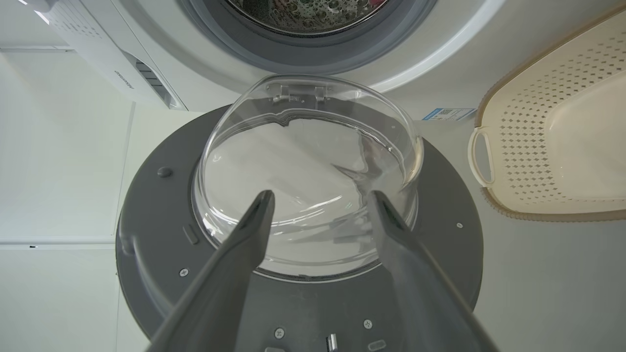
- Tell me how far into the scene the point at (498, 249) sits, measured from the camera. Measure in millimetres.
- 545 millimetres
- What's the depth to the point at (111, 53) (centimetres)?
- 33.5 centimetres
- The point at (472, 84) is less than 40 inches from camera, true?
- yes
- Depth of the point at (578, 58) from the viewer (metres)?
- 0.306 metres
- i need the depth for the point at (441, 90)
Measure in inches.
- 17.8 inches
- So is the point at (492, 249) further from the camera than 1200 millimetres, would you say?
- no
